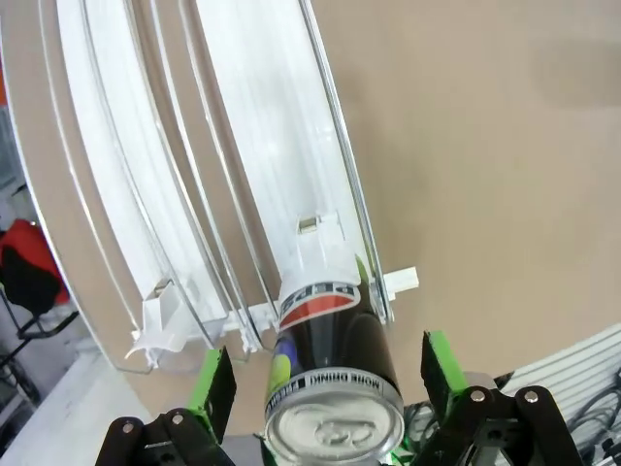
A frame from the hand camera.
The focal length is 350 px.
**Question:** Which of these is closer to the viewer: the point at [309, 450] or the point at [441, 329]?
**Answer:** point at [309, 450]

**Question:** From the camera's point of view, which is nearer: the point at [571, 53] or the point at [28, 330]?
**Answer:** point at [571, 53]

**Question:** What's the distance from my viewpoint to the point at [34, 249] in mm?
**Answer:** 982

